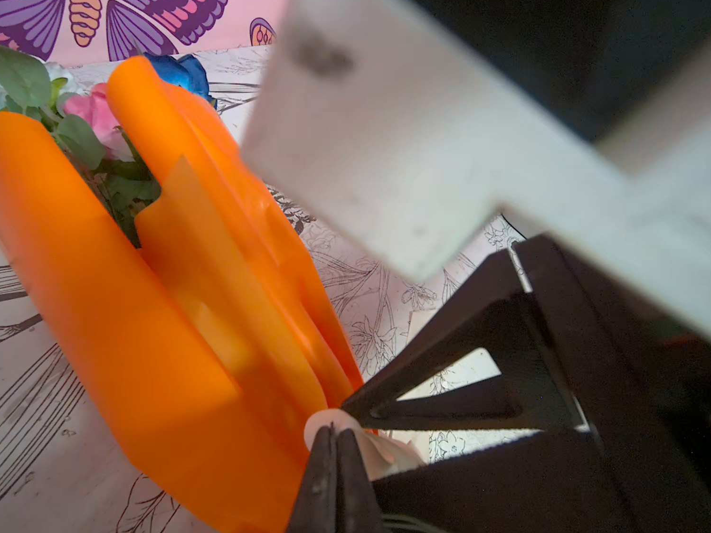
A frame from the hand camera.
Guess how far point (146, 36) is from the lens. 421 millimetres.
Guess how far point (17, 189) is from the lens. 131 millimetres.
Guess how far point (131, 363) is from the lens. 130 millimetres.
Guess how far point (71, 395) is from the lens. 171 millimetres.
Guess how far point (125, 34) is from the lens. 399 millimetres.
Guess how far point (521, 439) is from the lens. 69 millimetres.
